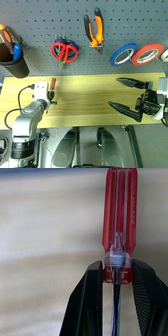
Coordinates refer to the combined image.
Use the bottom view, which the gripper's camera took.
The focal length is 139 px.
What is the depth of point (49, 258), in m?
0.15
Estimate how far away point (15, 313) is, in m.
0.13
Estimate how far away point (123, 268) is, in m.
0.09
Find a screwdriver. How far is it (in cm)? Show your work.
Position in the image: (119, 220)
Endpoints: (105, 251), (132, 252)
Apparent size = √((132 - 105)² + (252 - 251)²) = 27 px
Physical size ≈ 1.9 cm
Depth = focal length · physical size / apparent size = 139 · 1.9 / 27 = 9.8 cm
